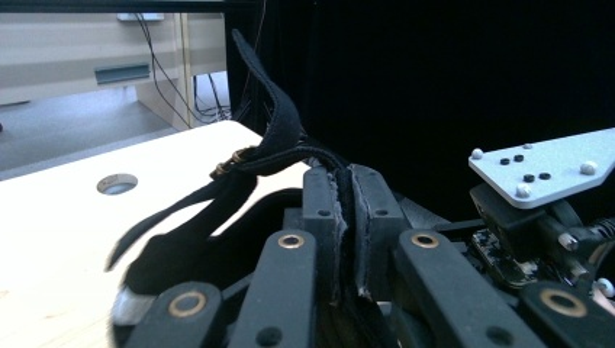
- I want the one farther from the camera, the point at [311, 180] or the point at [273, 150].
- the point at [273, 150]
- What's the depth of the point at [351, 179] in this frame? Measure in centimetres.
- 11.9 centimetres
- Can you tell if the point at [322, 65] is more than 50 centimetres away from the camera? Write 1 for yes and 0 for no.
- 1
